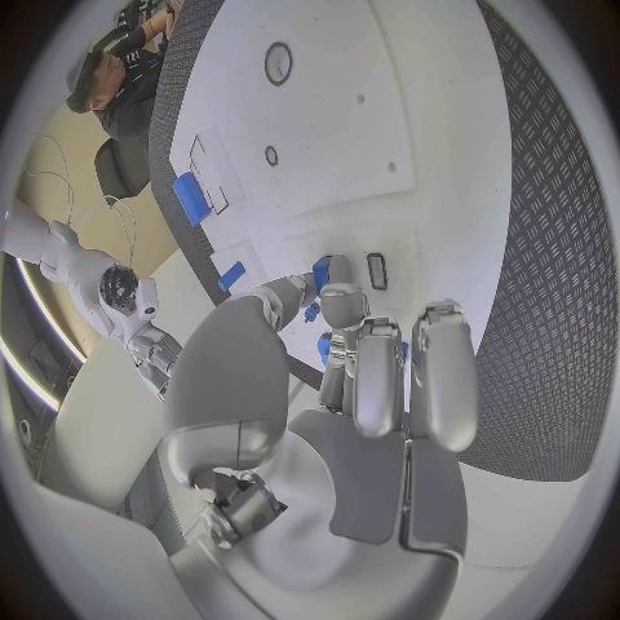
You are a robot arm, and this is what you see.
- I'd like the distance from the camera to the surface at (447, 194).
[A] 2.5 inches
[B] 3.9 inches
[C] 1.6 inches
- A
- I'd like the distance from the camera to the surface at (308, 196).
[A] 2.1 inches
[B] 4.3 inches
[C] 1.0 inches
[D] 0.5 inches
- B
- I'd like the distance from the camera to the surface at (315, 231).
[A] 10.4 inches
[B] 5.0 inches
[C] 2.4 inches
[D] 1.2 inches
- B
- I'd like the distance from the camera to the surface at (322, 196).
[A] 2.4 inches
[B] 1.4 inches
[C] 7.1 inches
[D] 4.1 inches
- D
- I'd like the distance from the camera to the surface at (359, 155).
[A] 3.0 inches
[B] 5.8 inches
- A
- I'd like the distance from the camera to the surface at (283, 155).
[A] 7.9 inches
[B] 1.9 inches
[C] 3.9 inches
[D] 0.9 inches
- C
